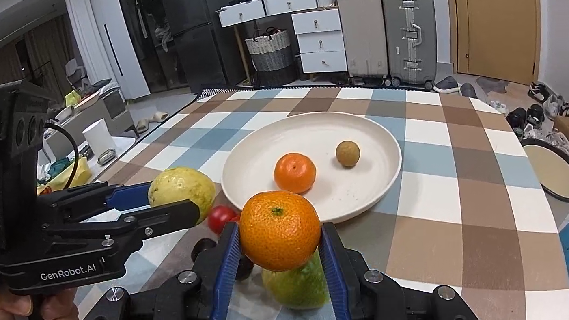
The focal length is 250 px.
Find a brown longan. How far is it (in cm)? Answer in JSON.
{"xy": [347, 154], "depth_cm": 25.9}
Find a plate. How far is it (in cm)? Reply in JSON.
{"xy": [381, 148], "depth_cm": 27.4}
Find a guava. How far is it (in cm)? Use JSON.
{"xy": [181, 191], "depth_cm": 16.5}
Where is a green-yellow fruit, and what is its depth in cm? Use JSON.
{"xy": [296, 288], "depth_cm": 13.6}
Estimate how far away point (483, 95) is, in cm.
124.3
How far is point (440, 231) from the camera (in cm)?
18.1
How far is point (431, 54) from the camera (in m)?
1.27
